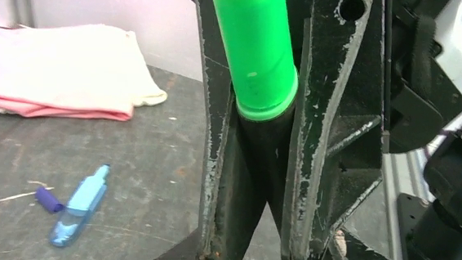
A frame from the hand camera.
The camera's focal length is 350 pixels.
In which direction, right or left, would the purple cap at x=46, y=199 travel across the frame if it were taken away from the middle?
A) left
B) right
A) left
Drag the purple cap at x=46, y=199 horizontally toward the nearest side edge of the frame. Which of its sides is at the back, left or right?
A) right
B) left
A) right
